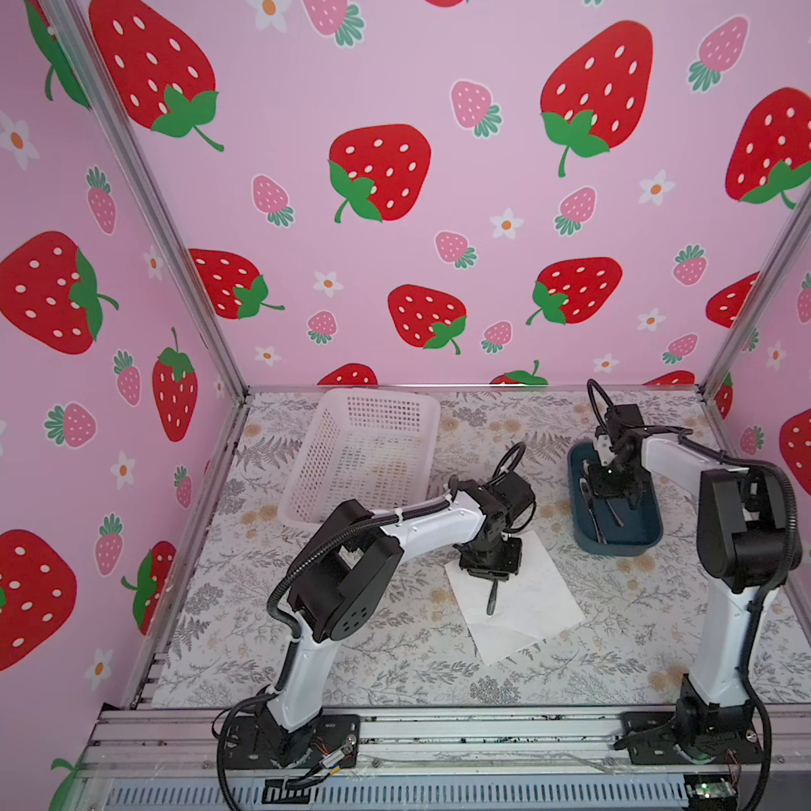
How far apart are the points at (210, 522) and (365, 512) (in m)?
0.613
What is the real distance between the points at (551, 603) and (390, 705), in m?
0.325
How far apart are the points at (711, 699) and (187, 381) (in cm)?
109.4
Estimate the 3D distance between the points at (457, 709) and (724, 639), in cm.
41.3
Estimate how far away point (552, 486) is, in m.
1.062
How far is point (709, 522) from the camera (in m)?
0.582
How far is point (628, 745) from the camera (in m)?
0.747
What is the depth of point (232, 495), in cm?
104.7
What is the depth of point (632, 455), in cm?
78.9
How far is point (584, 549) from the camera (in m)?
0.955
